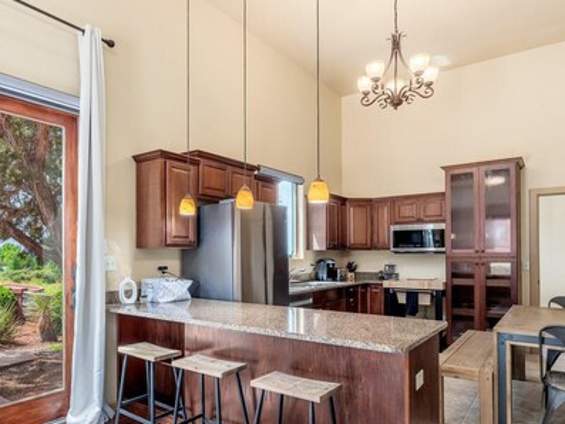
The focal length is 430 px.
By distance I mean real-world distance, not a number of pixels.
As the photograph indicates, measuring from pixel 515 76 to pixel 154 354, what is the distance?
5988 millimetres

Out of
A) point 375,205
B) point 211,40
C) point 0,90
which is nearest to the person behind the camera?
point 0,90

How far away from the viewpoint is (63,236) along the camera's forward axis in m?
3.11

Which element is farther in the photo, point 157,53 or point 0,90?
point 157,53

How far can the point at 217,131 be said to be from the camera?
185 inches

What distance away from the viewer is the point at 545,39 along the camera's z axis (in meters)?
6.04

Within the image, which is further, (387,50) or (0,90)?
(387,50)

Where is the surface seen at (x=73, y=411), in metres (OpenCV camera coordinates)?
(-1.53, 1.46, 2.87)

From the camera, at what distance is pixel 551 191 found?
237 inches

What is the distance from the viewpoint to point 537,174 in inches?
243

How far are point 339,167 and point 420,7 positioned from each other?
9.38ft

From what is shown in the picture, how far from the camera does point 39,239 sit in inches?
116

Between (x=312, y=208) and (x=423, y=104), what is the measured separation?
233 cm

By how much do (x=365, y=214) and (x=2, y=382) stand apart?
18.1ft

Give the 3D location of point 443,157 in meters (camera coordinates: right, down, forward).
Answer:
(2.26, -0.77, 6.75)

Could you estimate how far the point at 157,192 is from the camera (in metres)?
3.52

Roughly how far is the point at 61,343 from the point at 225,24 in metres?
3.75

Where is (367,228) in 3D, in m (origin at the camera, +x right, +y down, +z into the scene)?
(1.28, 0.28, 7.01)

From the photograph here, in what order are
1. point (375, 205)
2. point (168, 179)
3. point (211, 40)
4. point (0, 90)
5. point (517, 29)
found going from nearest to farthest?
1. point (0, 90)
2. point (168, 179)
3. point (211, 40)
4. point (517, 29)
5. point (375, 205)

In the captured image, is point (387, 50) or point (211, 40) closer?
point (211, 40)

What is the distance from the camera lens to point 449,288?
19.8 ft

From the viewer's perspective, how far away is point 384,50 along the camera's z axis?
5980mm

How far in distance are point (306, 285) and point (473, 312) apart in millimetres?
2159
